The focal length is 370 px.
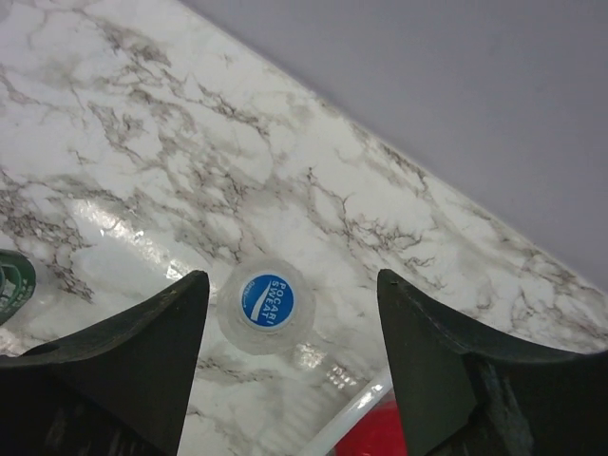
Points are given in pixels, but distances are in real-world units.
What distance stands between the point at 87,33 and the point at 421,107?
0.393m

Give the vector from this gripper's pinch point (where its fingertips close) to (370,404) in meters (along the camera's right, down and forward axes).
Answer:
(0.052, 0.108, 0.122)

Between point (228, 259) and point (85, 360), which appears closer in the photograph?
point (85, 360)

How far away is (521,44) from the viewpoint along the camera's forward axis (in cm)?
26.1

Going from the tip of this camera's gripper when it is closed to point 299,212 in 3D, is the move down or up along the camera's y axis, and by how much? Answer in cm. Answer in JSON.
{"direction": "up", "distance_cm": 3.9}

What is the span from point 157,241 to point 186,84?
0.189 metres

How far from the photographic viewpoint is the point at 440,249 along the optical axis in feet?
1.375

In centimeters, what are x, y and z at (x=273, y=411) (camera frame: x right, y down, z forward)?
(-3.2, 17.6, 35.9)

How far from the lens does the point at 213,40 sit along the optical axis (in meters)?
0.451

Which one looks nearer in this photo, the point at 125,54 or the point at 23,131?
the point at 23,131

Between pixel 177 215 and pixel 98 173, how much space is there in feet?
0.317

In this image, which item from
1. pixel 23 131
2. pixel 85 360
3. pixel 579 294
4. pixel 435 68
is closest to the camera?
pixel 85 360

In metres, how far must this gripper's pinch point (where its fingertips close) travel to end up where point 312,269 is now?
0.249

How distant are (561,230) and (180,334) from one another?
420mm

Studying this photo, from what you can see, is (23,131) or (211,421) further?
(23,131)

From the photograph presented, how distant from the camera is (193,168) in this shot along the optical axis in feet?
1.341

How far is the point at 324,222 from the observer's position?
41.1cm

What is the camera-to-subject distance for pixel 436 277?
410mm

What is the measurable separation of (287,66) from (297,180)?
146mm

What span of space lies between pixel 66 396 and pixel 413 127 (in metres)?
0.401

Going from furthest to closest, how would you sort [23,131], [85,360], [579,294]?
[579,294] → [23,131] → [85,360]

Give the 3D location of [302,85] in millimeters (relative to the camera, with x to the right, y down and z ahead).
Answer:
(-5, -175, 450)

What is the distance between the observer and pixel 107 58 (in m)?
0.429

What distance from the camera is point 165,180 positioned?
40.2cm

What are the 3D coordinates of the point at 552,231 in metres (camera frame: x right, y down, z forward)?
(0.270, 0.001, 0.405)

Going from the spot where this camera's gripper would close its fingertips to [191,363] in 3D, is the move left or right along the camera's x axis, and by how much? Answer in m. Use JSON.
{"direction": "left", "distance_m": 0.032}

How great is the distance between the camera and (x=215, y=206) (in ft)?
1.317
